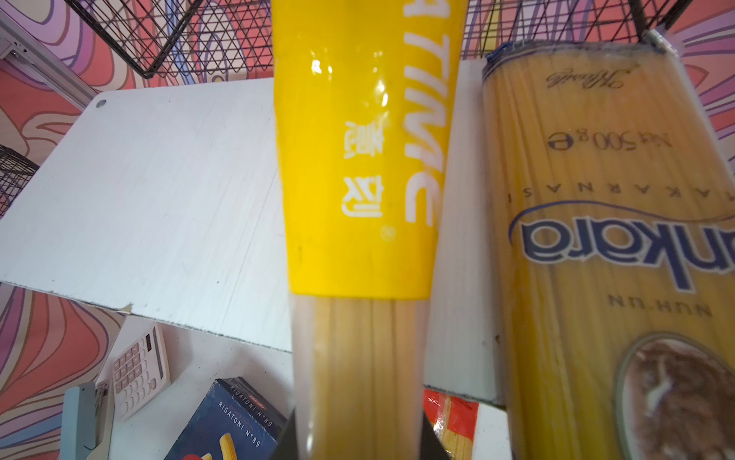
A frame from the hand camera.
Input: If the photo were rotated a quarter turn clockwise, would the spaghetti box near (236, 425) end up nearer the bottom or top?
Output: Top.
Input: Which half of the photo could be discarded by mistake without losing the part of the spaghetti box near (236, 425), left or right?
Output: Right.
